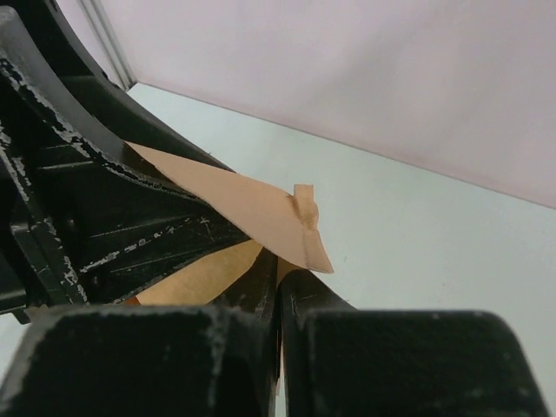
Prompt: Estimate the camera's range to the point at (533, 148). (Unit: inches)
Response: 20.7 in

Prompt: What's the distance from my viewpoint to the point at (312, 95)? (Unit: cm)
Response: 63.7 cm

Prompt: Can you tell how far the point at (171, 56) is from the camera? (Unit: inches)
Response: 28.5 in

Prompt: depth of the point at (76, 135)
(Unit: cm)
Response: 9.4 cm

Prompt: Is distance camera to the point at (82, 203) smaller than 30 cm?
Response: yes

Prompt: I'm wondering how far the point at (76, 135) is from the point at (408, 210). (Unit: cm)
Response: 56.7 cm

